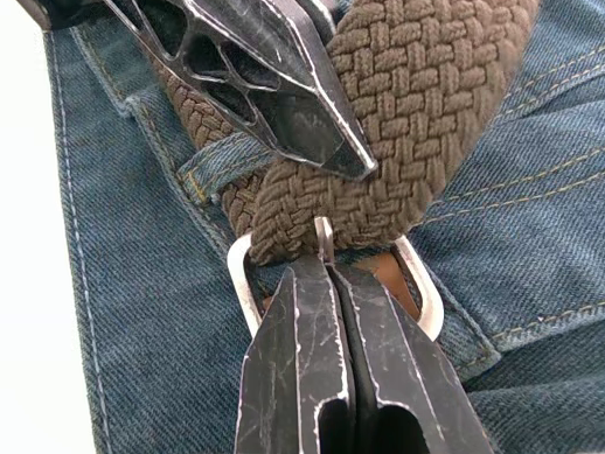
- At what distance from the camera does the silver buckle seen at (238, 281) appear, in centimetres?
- Roughly 10.9 cm
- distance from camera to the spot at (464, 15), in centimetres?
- Roughly 8.1 cm
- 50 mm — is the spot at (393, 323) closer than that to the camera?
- No
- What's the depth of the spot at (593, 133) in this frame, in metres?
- Roughly 0.128 m
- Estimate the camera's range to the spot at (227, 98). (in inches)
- Roughly 3.6 in
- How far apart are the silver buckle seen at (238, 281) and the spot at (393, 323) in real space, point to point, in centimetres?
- Roughly 4.6 cm
